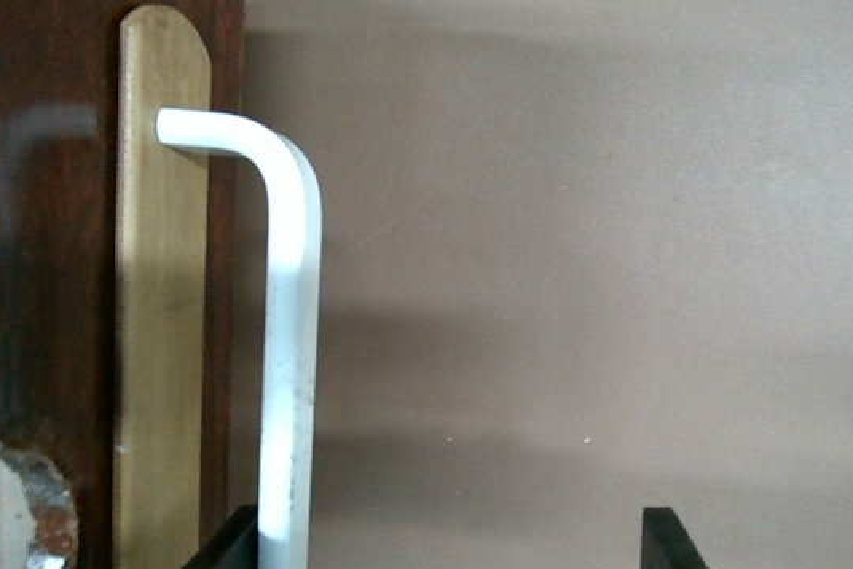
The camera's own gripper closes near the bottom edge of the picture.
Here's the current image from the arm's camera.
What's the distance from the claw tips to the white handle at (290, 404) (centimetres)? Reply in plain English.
About 6.5 centimeters.

